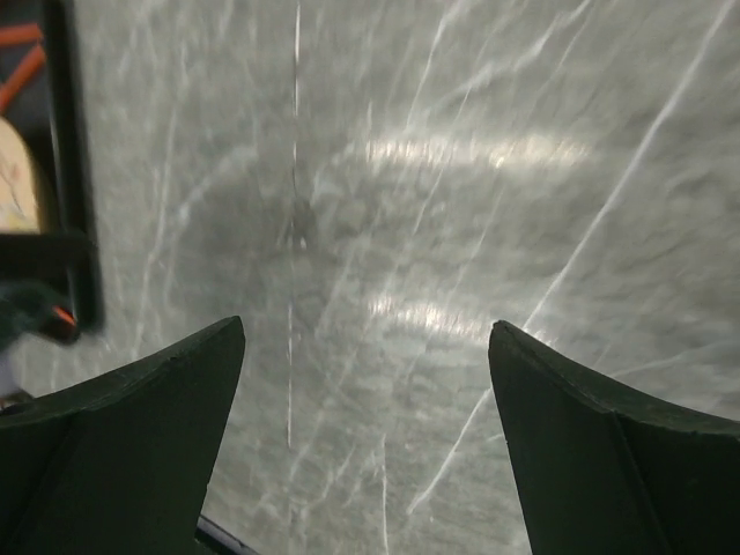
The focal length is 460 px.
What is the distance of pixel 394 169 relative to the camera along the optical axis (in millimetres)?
241

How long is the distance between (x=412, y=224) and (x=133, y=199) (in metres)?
0.27

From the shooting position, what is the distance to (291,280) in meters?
0.29

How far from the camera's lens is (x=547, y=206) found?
0.20 m

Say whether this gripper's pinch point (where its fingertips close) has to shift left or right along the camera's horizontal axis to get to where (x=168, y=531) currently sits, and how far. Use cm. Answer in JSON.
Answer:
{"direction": "left", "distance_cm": 4.2}

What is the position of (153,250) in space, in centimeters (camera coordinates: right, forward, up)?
(-18.8, 37.5, 2.1)

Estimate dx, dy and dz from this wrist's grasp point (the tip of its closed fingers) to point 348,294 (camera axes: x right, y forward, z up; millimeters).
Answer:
(-13, 120, 7)

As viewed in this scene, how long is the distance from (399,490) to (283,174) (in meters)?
0.21

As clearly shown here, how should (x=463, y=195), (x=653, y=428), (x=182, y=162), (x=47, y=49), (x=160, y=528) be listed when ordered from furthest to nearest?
1. (x=47, y=49)
2. (x=182, y=162)
3. (x=463, y=195)
4. (x=160, y=528)
5. (x=653, y=428)

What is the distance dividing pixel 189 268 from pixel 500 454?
260 mm

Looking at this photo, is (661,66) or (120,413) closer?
(120,413)

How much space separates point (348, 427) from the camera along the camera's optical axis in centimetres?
28.5

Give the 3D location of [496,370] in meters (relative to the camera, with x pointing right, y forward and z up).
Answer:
(0.036, 0.140, -0.029)

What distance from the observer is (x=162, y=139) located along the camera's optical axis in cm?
34.6

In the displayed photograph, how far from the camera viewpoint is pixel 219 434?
131 millimetres

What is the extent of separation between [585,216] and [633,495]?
151mm

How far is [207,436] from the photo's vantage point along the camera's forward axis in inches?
4.77

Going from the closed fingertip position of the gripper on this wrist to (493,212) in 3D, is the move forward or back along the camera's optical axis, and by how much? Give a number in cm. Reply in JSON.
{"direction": "forward", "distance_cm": 6.6}

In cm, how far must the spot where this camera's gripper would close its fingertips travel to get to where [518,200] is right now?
10.5

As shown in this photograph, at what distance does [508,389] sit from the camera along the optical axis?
0.13m

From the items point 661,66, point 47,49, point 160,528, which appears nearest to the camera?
point 160,528

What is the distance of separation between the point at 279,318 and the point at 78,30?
0.32m

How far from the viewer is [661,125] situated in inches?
6.85

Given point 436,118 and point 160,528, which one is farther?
point 436,118

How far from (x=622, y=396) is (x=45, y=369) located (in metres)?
0.64

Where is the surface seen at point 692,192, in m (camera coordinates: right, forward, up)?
(0.120, 0.172, 0.032)
